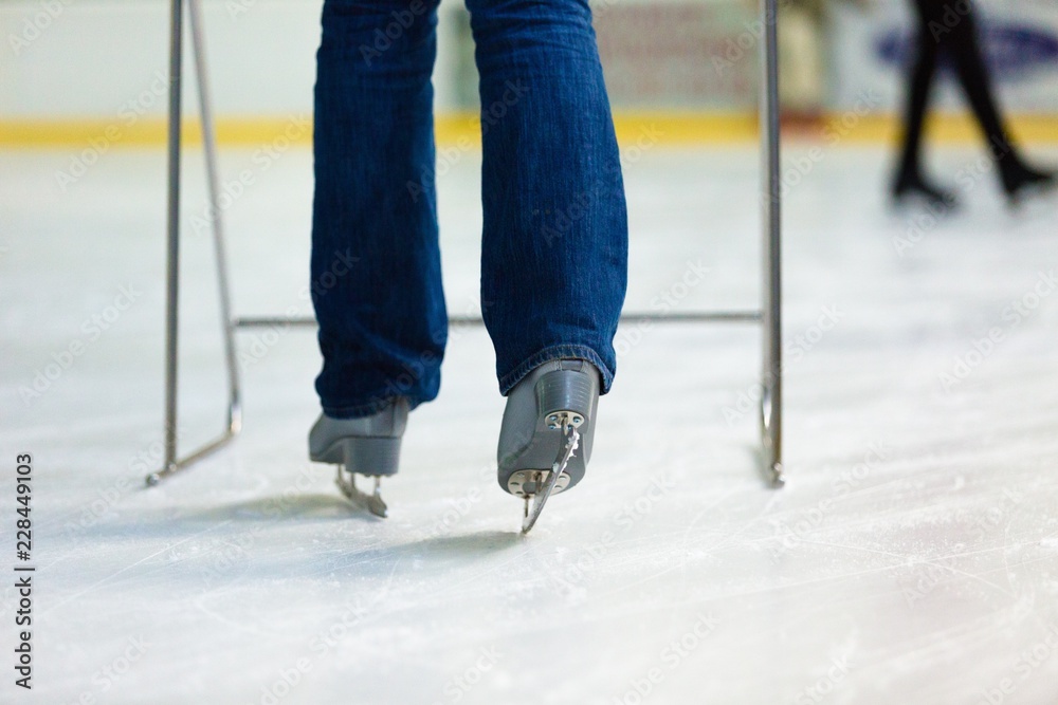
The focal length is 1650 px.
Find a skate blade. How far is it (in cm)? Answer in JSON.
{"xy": [539, 498], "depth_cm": 207.5}
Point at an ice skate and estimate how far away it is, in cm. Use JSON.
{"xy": [547, 433], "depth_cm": 191.4}
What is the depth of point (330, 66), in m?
2.138
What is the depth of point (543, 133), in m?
1.919
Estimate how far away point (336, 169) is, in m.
2.143
